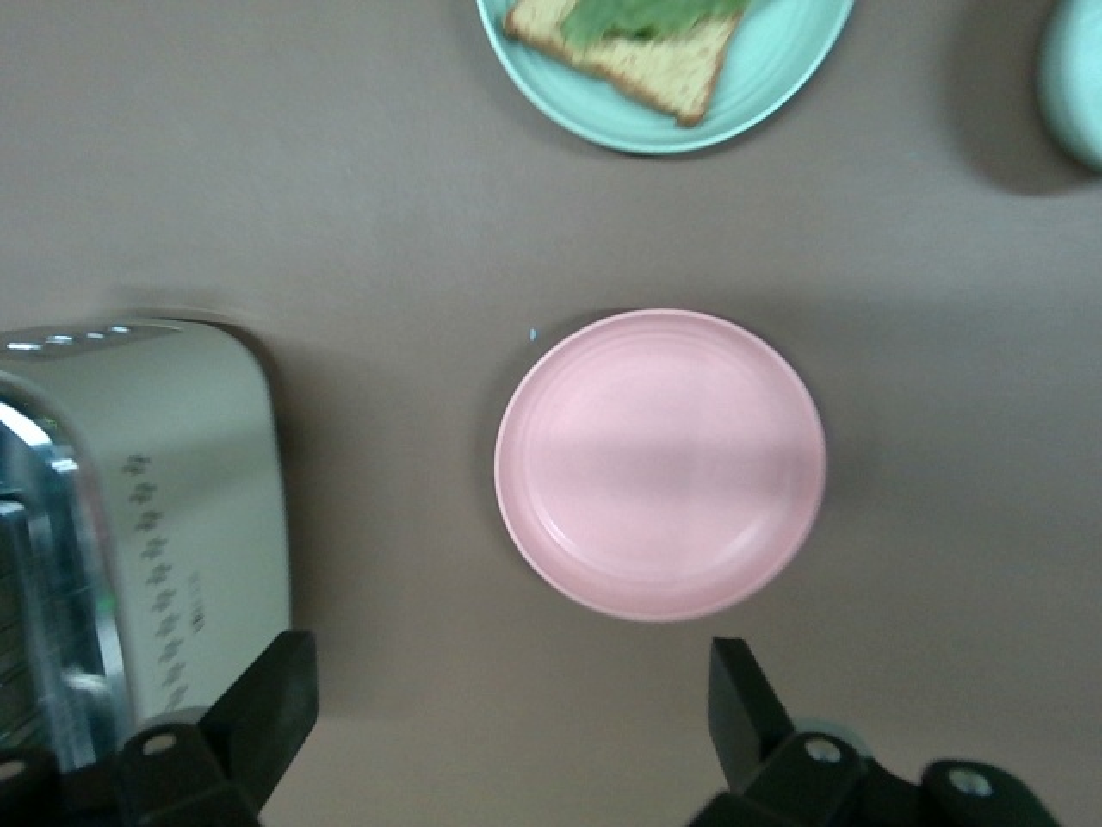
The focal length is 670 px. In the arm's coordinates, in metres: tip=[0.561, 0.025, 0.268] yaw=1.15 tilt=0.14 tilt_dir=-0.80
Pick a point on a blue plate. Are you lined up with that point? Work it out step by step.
Blue plate: pixel (782, 42)
Where the gripper would land: (561, 428)
Gap right in the image ≈ 0.123 m
Gap up in the image ≈ 0.216 m
Image right, in the arm's axes = (cos(yaw), sin(yaw)) = (cos(1.15), sin(1.15)) = (0.408, 0.913)
Image up, in the arm's axes = (-sin(yaw), cos(yaw)) = (-0.913, 0.408)
Move = gap right × image right + gap up × image up = 0.123 × (0.408, 0.913) + 0.216 × (-0.913, 0.408) = (-0.147, 0.200) m
Target = tip + move = (0.561, 0.025) + (-0.147, 0.200) = (0.414, 0.225) m
Distance to move = √((-0.147)² + 0.200²) = 0.248 m
Lined up (within 0.02 m)? 0.248 ≥ 0.02, so no
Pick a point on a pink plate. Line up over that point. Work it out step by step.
Pink plate: pixel (660, 464)
Where the gripper would land: (561, 428)
Gap right in the image ≈ 0.063 m
Gap up in the image ≈ -0.025 m
Image right, in the arm's axes = (cos(yaw), sin(yaw)) = (cos(1.15), sin(1.15)) = (0.408, 0.913)
Image up, in the arm's axes = (-sin(yaw), cos(yaw)) = (-0.913, 0.408)
Move = gap right × image right + gap up × image up = 0.063 × (0.408, 0.913) + (-0.025) × (-0.913, 0.408) = (0.049, 0.047) m
Target = tip + move = (0.561, 0.025) + (0.049, 0.047) = (0.610, 0.072) m
Distance to move = √(0.049² + 0.047²) = 0.068 m
Already lined up (within 0.02 m)? 0.068 ≥ 0.02, so no
